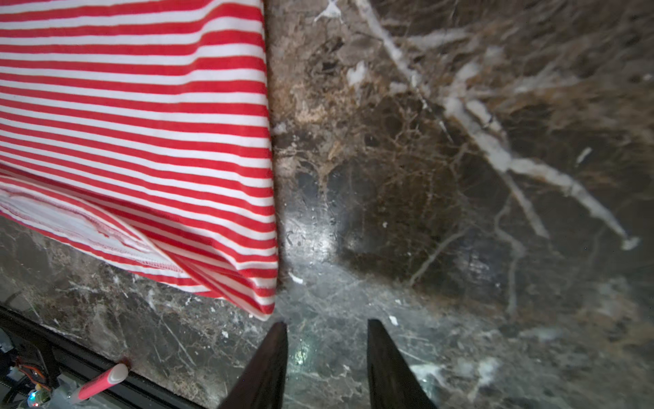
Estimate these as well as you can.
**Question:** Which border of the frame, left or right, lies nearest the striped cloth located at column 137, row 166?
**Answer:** left

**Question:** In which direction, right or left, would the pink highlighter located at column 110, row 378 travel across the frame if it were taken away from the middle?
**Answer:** left

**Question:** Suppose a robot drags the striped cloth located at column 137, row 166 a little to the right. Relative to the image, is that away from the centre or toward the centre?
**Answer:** toward the centre

